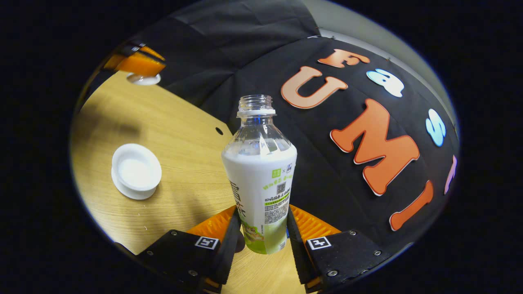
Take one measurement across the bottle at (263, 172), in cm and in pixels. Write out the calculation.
Physical size ≈ 5.0 cm
Endpoints: (230, 182), (295, 164)
Size in the image = √((295 - 230)² + (182 - 164)²) = 67 px
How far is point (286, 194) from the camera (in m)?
0.10
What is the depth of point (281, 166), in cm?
8.4
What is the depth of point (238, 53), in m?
0.62
